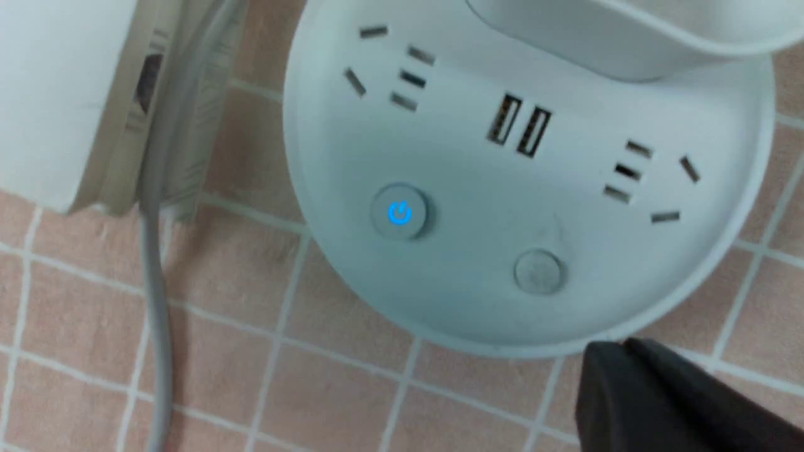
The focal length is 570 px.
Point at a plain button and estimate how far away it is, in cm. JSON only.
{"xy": [539, 271], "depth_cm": 16.3}
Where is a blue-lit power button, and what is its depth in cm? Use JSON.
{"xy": [399, 214], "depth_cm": 16.3}
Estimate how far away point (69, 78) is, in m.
0.15
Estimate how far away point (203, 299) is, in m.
0.20
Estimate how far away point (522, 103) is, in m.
0.16
